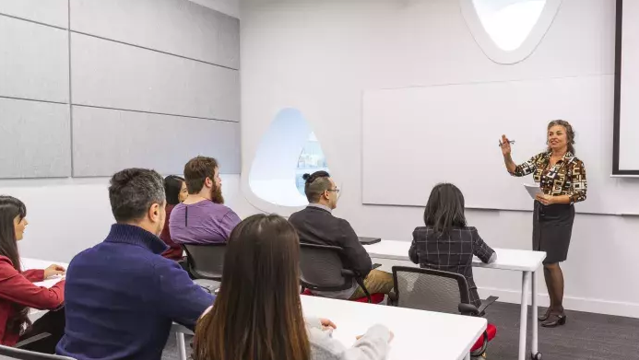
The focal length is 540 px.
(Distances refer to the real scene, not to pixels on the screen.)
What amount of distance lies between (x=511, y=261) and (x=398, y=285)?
81 cm

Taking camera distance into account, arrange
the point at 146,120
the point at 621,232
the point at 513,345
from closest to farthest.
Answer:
the point at 513,345 < the point at 621,232 < the point at 146,120

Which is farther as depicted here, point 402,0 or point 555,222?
point 402,0

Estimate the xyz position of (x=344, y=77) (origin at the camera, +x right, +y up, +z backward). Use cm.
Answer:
(25, 104, -551)

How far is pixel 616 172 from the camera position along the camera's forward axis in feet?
13.6

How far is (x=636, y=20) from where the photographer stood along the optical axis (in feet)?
13.2

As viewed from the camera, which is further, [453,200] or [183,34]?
[183,34]

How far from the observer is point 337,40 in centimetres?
555

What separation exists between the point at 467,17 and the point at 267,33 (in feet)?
7.28

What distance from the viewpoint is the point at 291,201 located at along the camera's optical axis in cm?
635

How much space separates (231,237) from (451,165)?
3.97m

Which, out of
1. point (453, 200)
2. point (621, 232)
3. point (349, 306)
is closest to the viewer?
point (349, 306)

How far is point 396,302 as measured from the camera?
2.59 m

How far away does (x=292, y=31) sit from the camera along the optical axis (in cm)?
581

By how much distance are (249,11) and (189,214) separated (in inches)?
140

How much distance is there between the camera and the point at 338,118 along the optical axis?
5.56 metres

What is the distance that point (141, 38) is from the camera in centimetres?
498

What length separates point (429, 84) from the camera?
5.04 m

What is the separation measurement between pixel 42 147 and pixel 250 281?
359 cm

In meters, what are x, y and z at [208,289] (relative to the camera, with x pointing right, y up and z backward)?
(-0.47, -0.47, -2.32)

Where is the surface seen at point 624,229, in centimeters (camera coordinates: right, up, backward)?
(241, -39, -422)

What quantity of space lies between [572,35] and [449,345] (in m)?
3.64

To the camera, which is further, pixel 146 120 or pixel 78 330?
pixel 146 120
